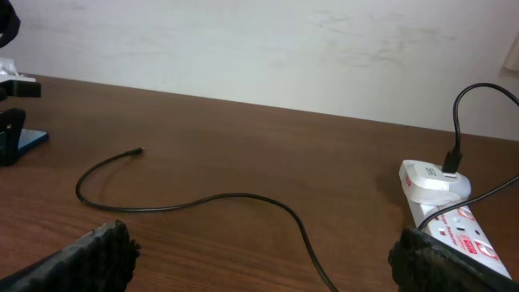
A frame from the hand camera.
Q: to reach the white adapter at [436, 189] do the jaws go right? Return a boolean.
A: True
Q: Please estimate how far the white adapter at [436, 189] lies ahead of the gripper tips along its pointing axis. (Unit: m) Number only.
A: 0.200
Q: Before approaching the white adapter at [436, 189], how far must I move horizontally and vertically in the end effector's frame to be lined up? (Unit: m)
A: right 0.198, down 0.121
